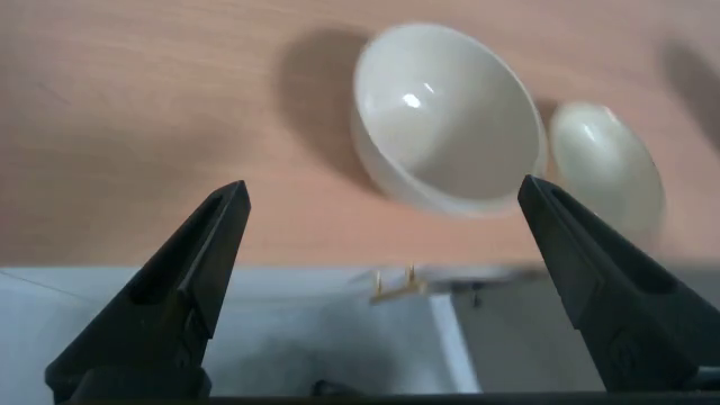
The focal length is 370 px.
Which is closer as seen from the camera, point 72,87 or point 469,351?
point 72,87

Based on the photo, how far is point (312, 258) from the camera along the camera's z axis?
0.863ft

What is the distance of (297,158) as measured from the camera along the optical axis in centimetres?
28.8

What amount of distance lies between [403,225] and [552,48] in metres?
0.300

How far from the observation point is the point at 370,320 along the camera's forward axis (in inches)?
42.04

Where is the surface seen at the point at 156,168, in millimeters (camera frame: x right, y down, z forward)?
(-141, -27, 255)

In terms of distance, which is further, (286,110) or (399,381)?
(399,381)

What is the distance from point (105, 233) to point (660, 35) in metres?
0.699

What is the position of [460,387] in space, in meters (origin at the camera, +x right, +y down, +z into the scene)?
(0.298, 0.530, 1.072)

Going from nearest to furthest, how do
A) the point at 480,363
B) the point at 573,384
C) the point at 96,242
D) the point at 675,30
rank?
1. the point at 96,242
2. the point at 675,30
3. the point at 573,384
4. the point at 480,363

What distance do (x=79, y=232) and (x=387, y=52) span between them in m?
0.238

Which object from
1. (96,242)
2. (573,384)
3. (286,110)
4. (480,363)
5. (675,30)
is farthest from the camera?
(480,363)

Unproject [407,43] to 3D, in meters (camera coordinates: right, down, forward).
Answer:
(0.036, -0.122, 0.271)

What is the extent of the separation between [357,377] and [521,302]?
48.1 centimetres

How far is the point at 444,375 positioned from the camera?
42.56 inches

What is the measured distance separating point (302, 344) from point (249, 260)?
31.49 inches

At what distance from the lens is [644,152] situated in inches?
15.19

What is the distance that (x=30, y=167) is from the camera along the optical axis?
228 millimetres

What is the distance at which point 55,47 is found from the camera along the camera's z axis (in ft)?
0.816

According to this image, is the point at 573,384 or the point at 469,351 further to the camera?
the point at 469,351

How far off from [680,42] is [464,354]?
36.43 inches

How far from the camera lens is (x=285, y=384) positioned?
92.7cm

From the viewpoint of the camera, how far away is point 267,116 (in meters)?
0.289
